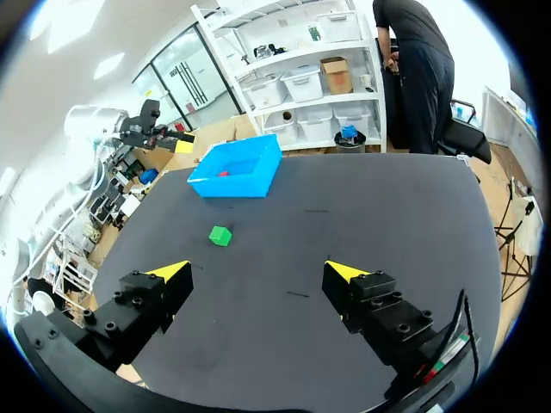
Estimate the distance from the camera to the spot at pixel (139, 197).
Estimated at 2.60 m.

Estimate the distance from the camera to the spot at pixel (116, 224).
Estimated at 2.57 m.

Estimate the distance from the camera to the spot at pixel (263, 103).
Estimated at 1.34 m.

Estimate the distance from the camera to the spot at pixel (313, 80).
Estimated at 1.04 m.

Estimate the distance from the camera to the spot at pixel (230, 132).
Estimated at 2.69 m.

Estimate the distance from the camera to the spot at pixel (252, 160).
Estimated at 0.54 m.

